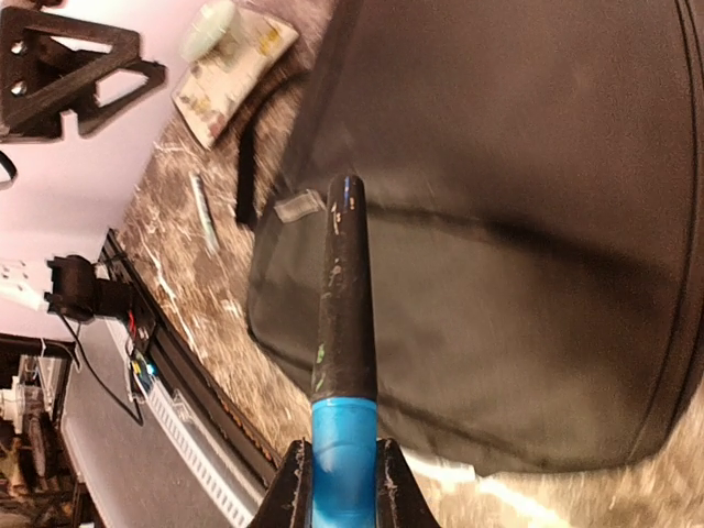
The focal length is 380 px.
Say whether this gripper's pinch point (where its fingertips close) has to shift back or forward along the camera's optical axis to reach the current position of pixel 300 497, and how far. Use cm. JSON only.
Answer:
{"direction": "back", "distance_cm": 2.8}

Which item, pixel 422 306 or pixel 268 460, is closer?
pixel 422 306

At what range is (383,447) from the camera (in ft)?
0.260

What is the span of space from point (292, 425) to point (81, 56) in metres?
0.350

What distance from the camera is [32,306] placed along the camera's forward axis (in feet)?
1.269

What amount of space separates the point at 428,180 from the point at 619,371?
13.9cm

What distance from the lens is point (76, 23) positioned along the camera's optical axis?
12.5 cm

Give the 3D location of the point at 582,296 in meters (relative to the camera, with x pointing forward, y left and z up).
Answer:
(0.158, -0.117, -0.015)

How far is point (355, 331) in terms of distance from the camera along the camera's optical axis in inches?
3.58

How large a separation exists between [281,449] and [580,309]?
293 mm

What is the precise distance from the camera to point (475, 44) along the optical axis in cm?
18.8

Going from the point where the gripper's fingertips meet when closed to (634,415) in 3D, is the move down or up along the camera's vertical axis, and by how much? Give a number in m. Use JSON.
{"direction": "down", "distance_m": 0.021}

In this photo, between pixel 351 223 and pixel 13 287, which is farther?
pixel 13 287

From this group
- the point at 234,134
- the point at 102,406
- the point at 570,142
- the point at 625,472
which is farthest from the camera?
the point at 102,406

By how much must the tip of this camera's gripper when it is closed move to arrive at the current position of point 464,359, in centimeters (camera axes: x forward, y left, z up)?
(9.6, -6.5, 0.2)

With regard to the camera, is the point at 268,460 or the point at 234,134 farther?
the point at 234,134

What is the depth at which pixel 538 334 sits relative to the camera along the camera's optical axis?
17.0 centimetres

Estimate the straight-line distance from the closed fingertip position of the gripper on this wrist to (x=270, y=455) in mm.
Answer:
292

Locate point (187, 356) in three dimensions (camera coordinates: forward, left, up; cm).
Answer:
(43.5, 19.3, -11.5)

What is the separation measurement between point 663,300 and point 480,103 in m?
0.138

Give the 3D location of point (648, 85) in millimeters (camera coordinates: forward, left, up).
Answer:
(136, -160, 94)

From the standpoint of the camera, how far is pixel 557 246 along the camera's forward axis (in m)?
0.165

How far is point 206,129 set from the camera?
0.492 metres

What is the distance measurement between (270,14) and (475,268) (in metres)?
0.538

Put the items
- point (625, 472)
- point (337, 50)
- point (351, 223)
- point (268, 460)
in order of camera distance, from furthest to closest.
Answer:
point (268, 460), point (337, 50), point (625, 472), point (351, 223)

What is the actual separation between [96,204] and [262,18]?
1.495ft

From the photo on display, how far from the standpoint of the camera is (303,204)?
255 mm
